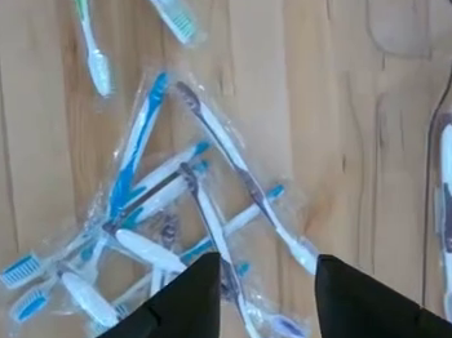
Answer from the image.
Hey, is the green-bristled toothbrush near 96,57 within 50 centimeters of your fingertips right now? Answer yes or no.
yes
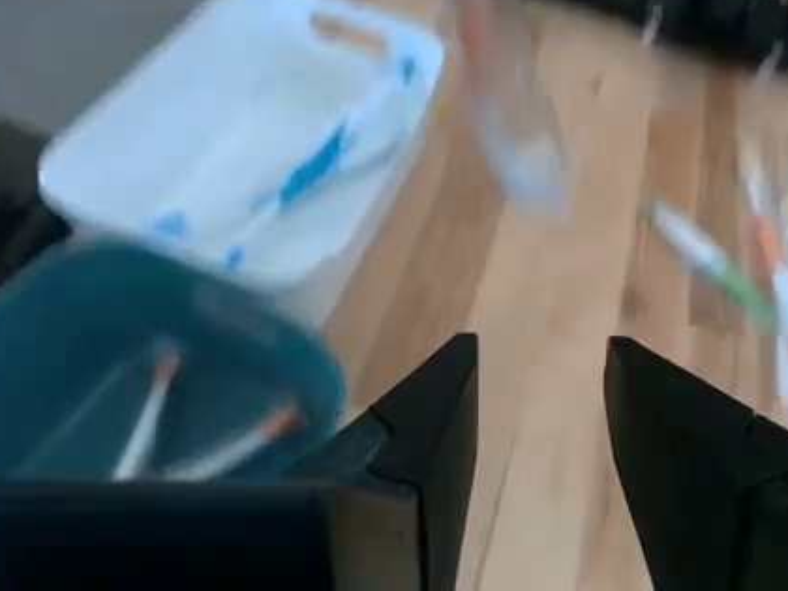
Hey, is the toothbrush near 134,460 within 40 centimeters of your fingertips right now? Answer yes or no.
yes
